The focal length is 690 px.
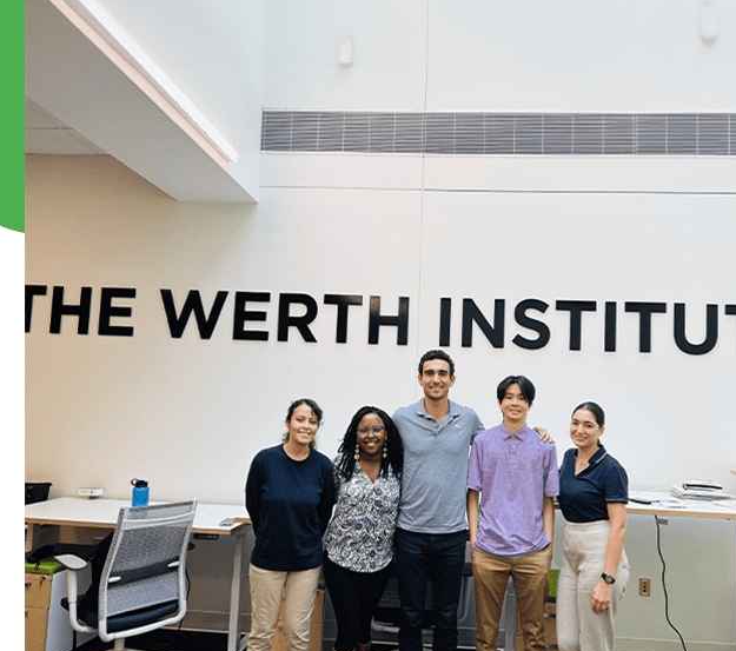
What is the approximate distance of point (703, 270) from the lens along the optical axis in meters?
4.70

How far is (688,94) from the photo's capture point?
4845 mm

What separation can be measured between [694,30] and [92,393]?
5013 mm

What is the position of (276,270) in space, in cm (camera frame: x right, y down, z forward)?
(-66, -40, 499)

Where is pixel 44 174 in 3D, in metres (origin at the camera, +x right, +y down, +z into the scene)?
(-2.41, -1.12, 5.17)

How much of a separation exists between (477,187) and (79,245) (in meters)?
2.94

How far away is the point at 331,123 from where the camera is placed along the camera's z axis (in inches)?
200

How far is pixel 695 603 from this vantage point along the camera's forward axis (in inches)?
178

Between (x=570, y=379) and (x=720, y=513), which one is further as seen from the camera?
(x=570, y=379)

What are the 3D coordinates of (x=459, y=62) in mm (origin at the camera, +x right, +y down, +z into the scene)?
(667, -1906, 5015)

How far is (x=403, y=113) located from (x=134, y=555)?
11.2 ft

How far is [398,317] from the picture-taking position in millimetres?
4866

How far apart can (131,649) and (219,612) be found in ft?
2.84

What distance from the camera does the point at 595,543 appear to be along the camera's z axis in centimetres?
318

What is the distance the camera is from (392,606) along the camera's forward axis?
4.10 metres

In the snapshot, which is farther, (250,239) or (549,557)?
(250,239)

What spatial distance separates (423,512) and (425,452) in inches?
11.4

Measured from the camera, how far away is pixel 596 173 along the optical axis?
4.84 meters

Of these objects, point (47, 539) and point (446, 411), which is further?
point (47, 539)

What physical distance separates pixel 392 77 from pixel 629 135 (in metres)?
1.74

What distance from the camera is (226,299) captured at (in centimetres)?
500
